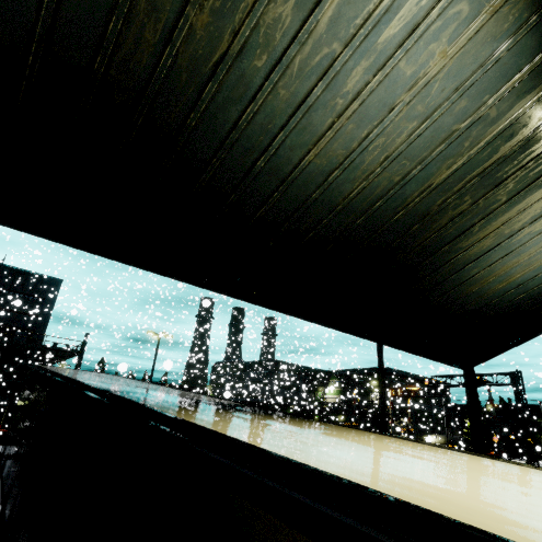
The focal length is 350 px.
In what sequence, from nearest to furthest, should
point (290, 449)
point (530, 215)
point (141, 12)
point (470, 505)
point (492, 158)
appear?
point (470, 505), point (290, 449), point (141, 12), point (492, 158), point (530, 215)

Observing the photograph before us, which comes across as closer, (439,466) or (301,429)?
(439,466)

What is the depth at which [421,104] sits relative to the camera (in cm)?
414

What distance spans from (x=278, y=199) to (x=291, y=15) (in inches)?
82.9

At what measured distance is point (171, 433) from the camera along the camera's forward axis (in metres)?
2.43

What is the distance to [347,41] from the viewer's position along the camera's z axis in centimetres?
350

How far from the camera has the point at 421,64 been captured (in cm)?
379

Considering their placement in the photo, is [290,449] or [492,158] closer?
[290,449]

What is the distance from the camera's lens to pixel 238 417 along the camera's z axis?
11.3 ft

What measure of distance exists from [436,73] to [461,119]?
79 centimetres

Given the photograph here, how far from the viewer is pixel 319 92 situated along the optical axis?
3.84 meters

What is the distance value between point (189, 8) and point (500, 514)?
3.98 meters

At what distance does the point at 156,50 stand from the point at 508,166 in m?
4.89

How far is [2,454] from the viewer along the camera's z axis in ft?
33.5

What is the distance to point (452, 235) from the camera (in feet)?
19.9

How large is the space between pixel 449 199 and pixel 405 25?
8.91 ft

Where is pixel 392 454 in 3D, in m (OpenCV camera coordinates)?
(0.84, 1.27, 2.42)

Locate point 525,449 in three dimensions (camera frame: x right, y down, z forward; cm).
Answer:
(2022, 1426, 2803)

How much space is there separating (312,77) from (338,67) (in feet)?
0.94

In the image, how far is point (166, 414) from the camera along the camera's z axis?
256 centimetres

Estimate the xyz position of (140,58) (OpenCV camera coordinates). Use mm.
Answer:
(-1236, -2008, 3316)

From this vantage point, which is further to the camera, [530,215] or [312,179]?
[530,215]

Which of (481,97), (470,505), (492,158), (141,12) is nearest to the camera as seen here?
(470,505)
